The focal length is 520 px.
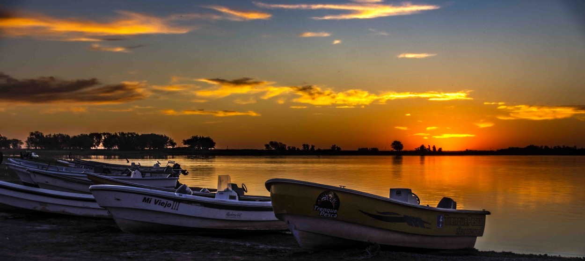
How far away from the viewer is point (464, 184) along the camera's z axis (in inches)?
2201

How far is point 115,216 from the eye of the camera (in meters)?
14.6

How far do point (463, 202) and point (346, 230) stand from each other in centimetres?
2658

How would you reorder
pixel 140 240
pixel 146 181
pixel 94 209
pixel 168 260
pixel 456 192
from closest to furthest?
pixel 168 260
pixel 140 240
pixel 94 209
pixel 146 181
pixel 456 192

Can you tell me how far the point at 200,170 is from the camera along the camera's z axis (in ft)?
243

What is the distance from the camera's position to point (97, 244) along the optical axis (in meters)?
12.8

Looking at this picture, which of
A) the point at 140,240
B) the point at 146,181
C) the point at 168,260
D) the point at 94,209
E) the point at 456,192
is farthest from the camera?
the point at 456,192

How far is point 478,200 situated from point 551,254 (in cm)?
2042

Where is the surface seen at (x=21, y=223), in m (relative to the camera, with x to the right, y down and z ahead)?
(-8.30, 2.85, 15.93)

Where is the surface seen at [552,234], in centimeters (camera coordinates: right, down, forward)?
(1173, 468, 2344)

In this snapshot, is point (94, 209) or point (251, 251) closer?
point (251, 251)

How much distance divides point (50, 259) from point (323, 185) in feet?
20.1

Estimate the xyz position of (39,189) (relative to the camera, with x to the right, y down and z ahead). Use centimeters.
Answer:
(-864, 202, 1770)

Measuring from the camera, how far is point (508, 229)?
80.3 feet

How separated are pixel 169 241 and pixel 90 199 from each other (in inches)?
200

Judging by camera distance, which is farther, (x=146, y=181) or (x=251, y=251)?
(x=146, y=181)

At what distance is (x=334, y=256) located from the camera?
41.2 feet

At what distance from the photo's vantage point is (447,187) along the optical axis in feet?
166

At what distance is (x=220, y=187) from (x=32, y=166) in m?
18.8

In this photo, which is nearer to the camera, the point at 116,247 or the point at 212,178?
the point at 116,247

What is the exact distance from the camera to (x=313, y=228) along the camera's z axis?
1268 cm

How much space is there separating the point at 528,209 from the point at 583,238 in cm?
1051

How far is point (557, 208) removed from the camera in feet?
109
